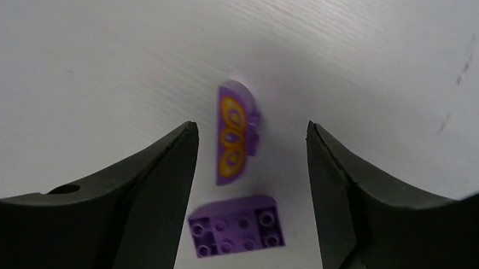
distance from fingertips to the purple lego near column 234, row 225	109 mm
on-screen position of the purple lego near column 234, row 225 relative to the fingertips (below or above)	below
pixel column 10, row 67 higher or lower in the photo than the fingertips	higher
